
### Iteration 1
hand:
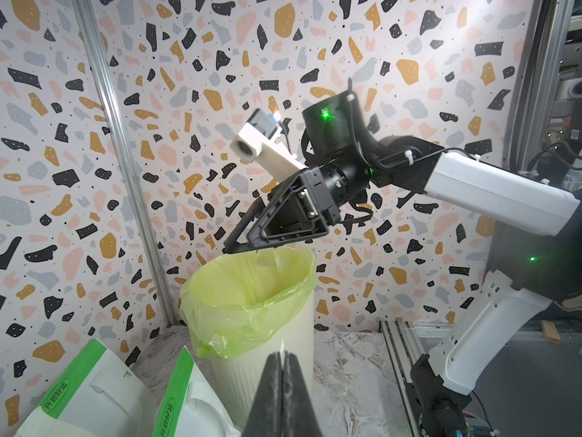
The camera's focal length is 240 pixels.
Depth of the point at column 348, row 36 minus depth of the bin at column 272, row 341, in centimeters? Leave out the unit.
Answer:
18.8
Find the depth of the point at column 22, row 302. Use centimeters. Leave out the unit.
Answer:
46.2
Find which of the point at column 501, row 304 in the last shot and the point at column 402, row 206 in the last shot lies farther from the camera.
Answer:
point at column 402, row 206 in the last shot
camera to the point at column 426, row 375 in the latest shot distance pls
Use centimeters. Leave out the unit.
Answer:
43.9

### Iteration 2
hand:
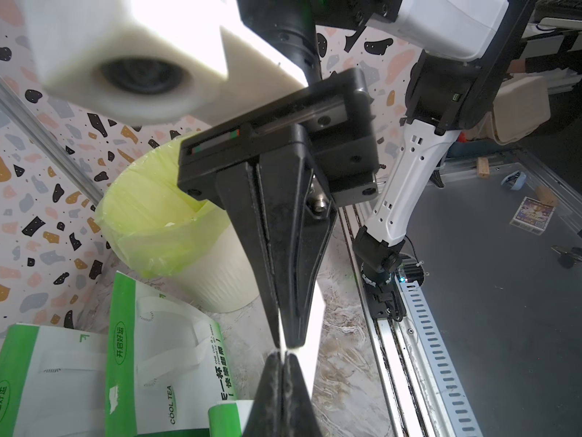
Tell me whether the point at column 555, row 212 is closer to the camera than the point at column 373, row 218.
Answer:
nope
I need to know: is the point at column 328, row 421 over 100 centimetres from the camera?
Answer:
nope
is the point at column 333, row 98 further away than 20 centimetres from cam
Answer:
nope
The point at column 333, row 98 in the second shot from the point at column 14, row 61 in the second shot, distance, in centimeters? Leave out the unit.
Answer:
77.8
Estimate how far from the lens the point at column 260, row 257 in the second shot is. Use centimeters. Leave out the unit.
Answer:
10.8
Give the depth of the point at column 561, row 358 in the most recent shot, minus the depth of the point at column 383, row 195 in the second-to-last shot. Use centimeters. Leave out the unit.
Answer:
-24.4
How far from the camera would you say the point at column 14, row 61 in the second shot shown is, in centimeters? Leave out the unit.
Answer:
51.7
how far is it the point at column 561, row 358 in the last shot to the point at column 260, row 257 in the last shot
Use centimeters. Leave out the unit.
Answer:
61.8
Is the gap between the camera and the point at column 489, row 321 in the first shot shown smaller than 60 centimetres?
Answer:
yep
